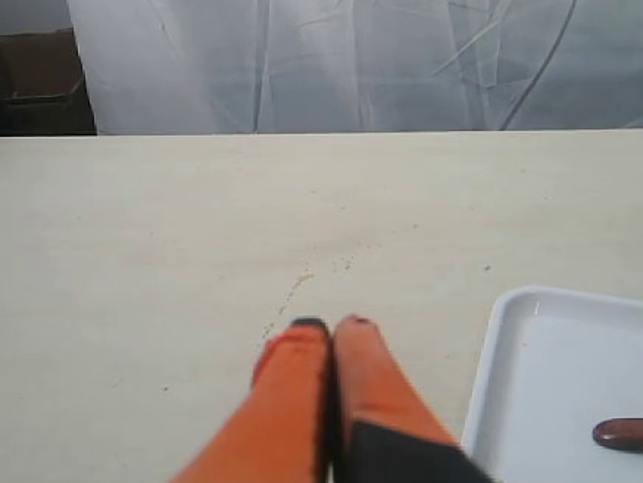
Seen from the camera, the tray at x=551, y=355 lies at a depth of four hundred twenty-seven millimetres.
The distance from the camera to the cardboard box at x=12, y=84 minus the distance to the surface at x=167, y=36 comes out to two hundred fifty-three millimetres.
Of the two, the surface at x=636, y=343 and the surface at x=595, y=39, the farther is the surface at x=595, y=39.
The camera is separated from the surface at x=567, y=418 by three hundred eighty-eight millimetres.
